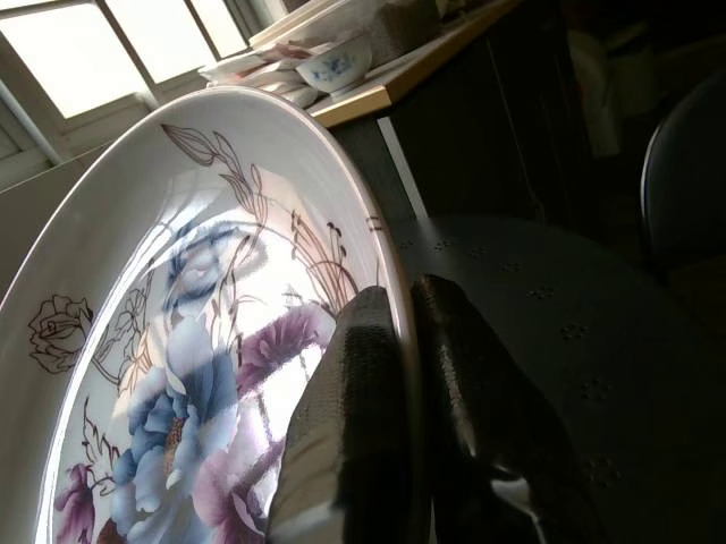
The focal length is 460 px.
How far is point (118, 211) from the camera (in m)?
0.177
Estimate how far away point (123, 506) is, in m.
0.143
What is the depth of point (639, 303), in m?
0.293
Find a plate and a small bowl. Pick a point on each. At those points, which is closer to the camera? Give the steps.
Plate: at (170, 306), depth: about 16.3 cm
Small bowl: at (342, 67), depth: about 61.8 cm
Comparison: 16.3 < 61.8
Closer to the camera: plate
